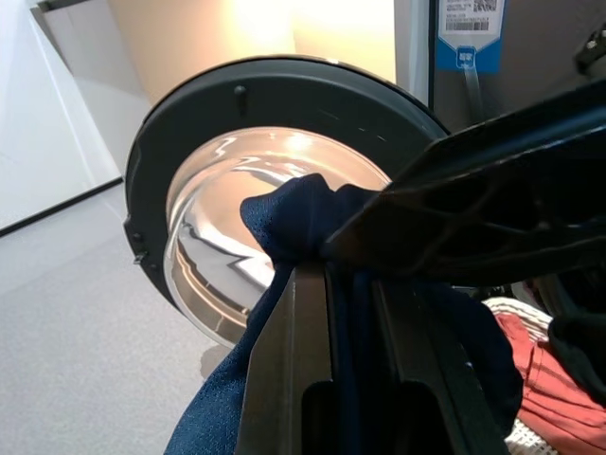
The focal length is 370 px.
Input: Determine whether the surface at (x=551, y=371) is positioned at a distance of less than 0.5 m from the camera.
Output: yes
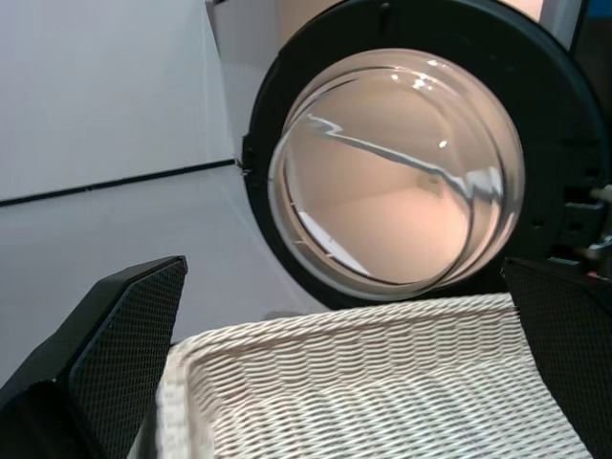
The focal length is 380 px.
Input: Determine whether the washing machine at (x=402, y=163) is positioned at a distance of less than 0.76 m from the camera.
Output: yes
